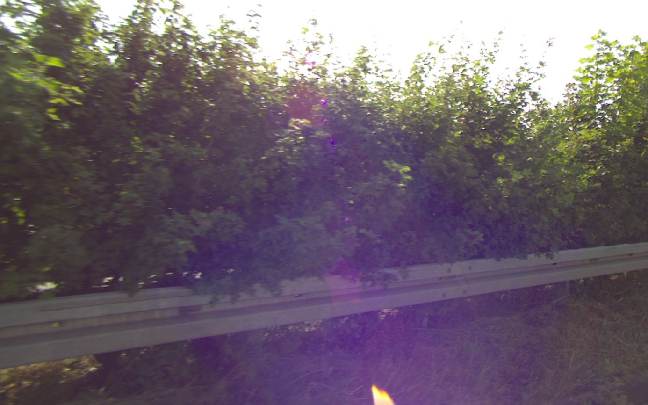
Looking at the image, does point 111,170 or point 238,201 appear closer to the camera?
point 111,170

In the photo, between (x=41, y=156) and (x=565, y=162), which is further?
(x=565, y=162)

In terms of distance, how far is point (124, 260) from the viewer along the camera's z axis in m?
2.28

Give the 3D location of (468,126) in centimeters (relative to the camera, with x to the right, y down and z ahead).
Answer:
(125, -63, 390)

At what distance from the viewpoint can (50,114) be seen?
7.44ft

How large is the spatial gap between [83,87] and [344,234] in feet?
5.04

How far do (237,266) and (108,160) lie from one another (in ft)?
2.89

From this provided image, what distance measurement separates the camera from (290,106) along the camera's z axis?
309cm

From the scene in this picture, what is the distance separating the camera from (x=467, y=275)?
12.2 ft

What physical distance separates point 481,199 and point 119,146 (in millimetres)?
2519

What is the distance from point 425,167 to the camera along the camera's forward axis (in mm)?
3052

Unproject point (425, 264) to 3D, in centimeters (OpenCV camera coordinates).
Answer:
(75, 44, 339)

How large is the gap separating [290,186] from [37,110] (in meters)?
1.28

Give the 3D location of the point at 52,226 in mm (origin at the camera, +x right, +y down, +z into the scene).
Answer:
(-1263, 105, 2197)

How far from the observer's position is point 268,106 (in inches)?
112

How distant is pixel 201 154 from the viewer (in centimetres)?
258

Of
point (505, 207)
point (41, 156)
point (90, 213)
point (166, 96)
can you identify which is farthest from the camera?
point (505, 207)

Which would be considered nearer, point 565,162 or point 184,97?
point 184,97

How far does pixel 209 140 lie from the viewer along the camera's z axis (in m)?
2.96

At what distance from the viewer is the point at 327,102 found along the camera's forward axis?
2.87m

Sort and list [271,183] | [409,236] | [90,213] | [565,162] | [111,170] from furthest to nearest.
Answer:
[565,162]
[409,236]
[271,183]
[111,170]
[90,213]

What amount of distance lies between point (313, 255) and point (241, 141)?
0.83 meters

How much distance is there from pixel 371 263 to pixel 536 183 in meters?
1.61
